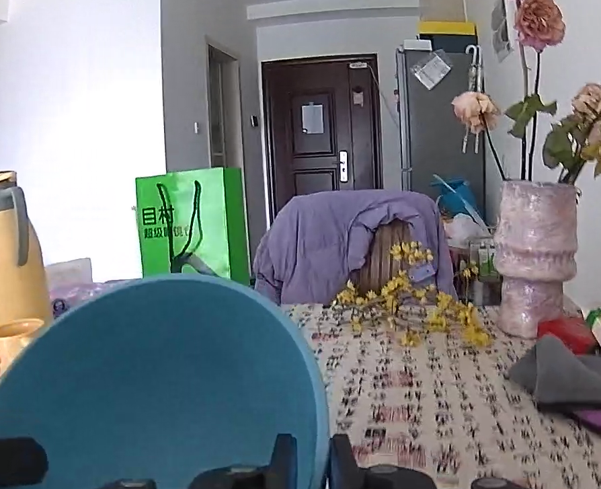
measured depth of the surface at x=383, y=93 - 16 feet
less depth (the surface at x=345, y=174 vs the surface at x=519, y=173) - the surface at x=519, y=173
straight-line distance the surface at x=345, y=174 to the surface at x=373, y=94 - 3 feet
viewer distance to the surface at x=373, y=94 - 16 feet
